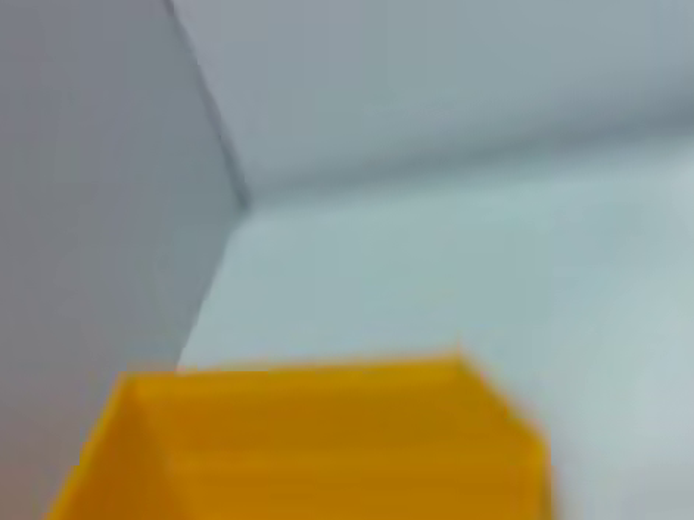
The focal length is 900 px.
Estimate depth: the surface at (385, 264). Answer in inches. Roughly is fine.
Approximately 25 inches.

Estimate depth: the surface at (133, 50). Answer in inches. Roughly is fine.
Approximately 25 inches.

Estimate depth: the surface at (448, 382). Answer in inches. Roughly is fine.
Approximately 16 inches.

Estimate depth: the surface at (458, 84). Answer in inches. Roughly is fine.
Approximately 29 inches.

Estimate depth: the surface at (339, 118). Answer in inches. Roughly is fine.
Approximately 30 inches.

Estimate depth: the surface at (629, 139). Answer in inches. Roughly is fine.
Approximately 25 inches.

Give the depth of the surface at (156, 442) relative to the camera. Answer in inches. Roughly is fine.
Approximately 18 inches.

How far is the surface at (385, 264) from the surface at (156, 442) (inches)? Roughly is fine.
Approximately 9 inches.

